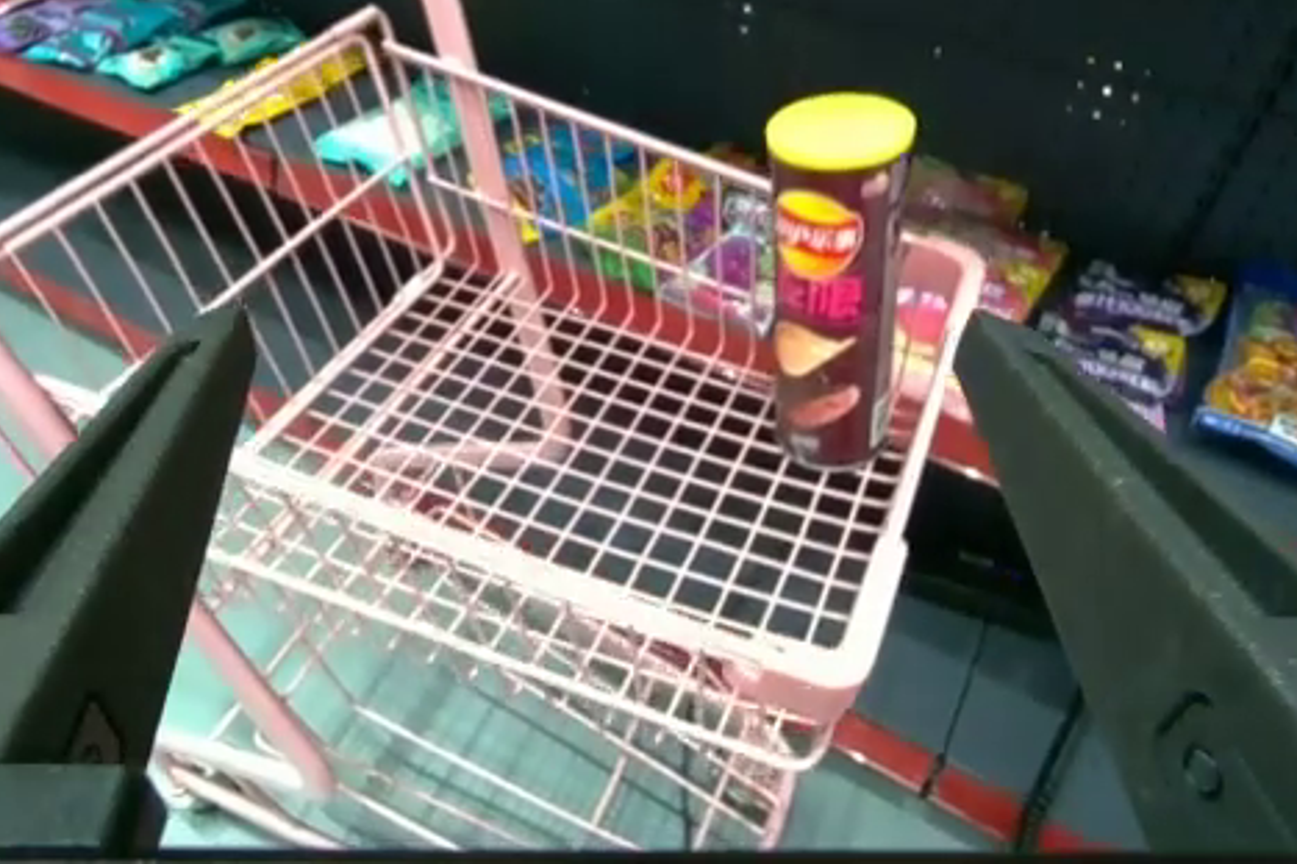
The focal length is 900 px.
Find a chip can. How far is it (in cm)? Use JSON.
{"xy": [840, 279], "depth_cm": 46.0}
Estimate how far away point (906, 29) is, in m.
0.830
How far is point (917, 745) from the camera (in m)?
0.930
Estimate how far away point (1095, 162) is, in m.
0.811
